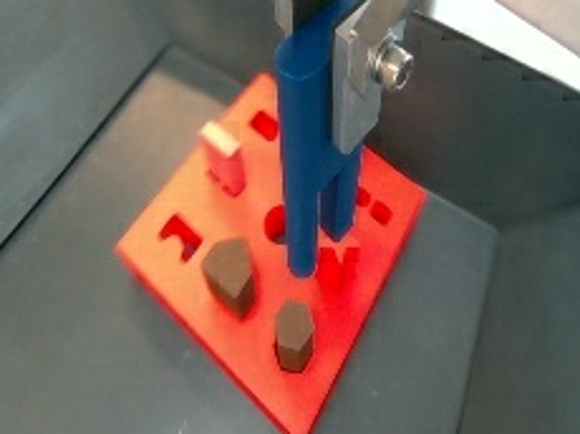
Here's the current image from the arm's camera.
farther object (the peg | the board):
The board
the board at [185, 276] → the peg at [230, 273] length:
7.5 cm
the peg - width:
4.0 cm
